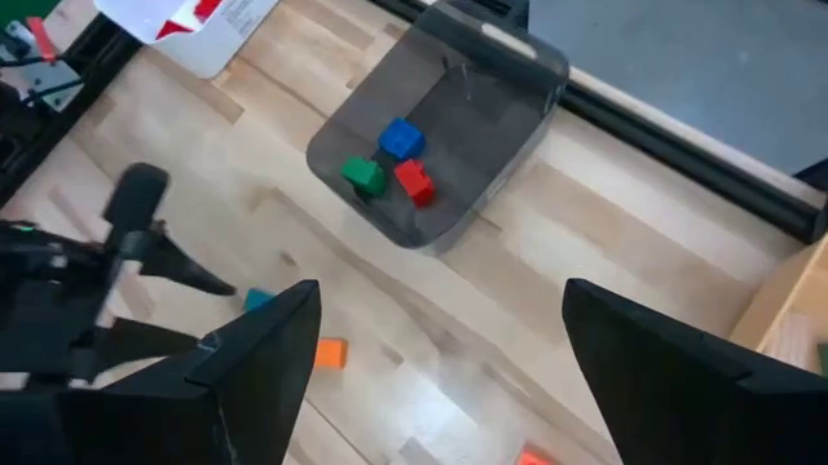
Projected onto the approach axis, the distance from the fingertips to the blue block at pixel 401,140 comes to 31 centimeters.
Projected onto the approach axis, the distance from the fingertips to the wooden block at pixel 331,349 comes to 22 centimeters.
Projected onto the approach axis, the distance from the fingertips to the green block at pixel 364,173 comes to 28 centimeters.
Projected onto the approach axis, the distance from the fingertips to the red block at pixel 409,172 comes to 27 centimeters.
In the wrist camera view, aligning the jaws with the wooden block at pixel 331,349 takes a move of 8 centimeters left and 18 centimeters down.
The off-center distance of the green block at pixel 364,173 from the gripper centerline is 6 centimeters left.
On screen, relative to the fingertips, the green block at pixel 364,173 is higher.
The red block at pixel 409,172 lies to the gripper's left.
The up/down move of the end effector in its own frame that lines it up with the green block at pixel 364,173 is 3 centimeters down.
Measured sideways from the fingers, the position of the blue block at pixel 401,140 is 2 centimeters left.
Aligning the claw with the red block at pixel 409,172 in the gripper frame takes 1 centimeter left and 3 centimeters down.
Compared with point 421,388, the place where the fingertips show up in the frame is higher.
